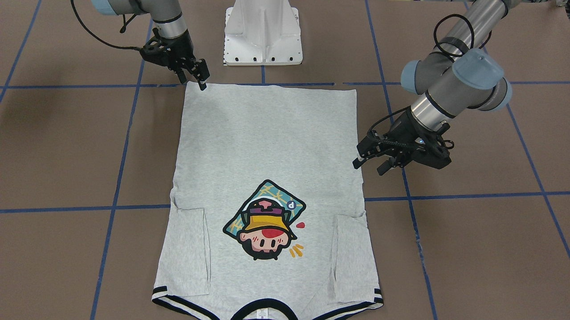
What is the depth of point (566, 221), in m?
0.85
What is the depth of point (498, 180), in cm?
89.0
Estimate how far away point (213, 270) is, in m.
0.75
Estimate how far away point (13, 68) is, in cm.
97.2
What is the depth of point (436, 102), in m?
0.57
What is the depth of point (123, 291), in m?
0.73
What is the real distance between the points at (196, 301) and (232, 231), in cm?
17.9
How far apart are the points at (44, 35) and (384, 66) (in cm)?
116.4
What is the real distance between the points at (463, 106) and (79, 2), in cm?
131.0
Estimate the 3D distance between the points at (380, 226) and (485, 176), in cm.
36.0
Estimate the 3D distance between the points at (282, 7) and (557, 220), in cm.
100.6
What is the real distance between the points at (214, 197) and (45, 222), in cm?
42.9
